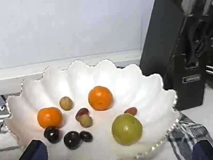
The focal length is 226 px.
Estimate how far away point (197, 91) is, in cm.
44.0
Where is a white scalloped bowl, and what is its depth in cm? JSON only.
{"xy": [124, 80], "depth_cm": 46.4}
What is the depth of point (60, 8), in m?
0.459
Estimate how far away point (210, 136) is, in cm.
36.8
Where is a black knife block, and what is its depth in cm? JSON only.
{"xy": [174, 47], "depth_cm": 38.1}
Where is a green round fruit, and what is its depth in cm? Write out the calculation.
Position in the image: (127, 129)
Opposite edges: (115, 118), (137, 140)
Size in pixels = √((137 - 115)² + (140 - 118)²) = 31 px
Real size ≈ 4.8 cm
Distance = focal length × real size / size in pixels = 226 × 4.8 / 31 = 35.0 cm
